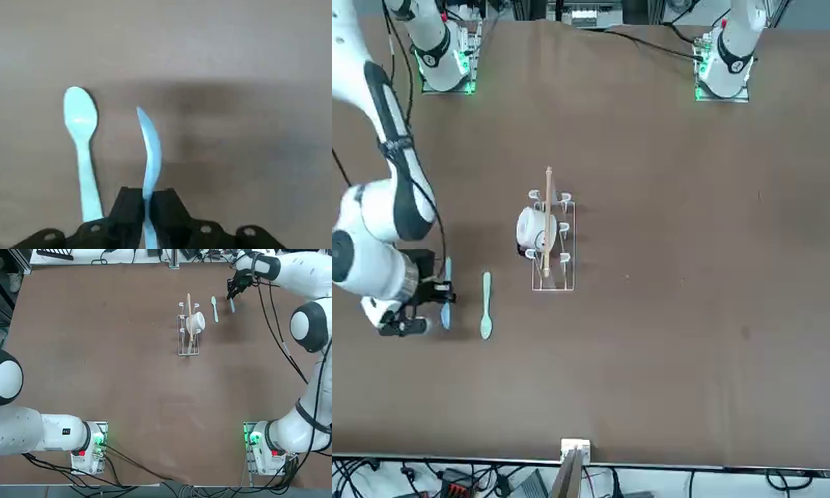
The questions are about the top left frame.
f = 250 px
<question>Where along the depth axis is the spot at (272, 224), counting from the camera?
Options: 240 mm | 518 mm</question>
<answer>240 mm</answer>
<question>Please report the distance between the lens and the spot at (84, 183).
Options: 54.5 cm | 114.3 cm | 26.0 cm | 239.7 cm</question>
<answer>26.0 cm</answer>
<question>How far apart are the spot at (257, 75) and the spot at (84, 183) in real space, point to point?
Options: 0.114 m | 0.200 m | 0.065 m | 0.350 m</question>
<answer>0.200 m</answer>
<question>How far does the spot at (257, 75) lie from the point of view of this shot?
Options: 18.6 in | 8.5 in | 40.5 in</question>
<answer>8.5 in</answer>
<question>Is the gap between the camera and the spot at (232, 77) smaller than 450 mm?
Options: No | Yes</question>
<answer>Yes</answer>
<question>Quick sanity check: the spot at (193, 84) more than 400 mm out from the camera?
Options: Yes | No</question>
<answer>No</answer>
